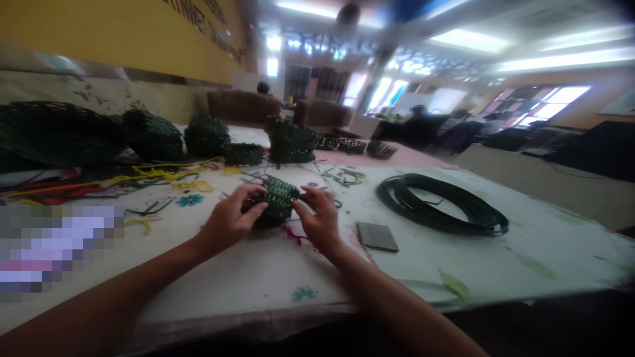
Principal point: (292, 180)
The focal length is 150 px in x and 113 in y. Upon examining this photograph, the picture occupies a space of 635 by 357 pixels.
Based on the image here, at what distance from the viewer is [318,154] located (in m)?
0.847

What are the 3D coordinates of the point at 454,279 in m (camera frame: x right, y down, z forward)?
(0.303, 0.245, 0.289)

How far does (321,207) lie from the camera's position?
267 millimetres

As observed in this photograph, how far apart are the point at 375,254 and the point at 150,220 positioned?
1.619 feet

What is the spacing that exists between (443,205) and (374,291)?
509 mm

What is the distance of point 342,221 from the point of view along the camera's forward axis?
1.294ft

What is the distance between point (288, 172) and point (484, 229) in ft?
2.034

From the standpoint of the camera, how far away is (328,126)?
175.8 cm

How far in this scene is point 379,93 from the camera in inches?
198.42

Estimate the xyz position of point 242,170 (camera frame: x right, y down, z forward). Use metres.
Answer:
(-0.191, -0.056, 0.584)

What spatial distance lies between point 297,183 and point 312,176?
9.2cm

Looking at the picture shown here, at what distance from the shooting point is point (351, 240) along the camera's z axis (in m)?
0.342

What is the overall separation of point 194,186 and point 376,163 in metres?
0.827

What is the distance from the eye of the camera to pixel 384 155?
0.877 m

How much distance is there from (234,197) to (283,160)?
0.464 m

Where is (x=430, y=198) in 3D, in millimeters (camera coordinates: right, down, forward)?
(494, 79, 556)

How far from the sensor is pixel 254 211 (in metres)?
0.238

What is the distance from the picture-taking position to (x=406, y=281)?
0.275 m
